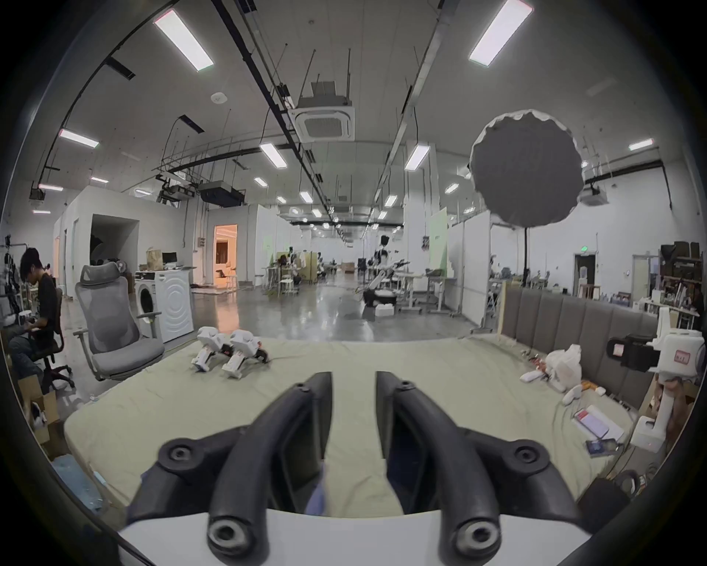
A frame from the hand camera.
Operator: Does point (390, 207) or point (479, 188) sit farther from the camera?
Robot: Point (390, 207)
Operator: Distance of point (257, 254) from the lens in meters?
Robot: 6.88 m
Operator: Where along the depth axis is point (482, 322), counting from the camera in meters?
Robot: 2.68 m
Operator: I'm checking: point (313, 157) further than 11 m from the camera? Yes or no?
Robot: No
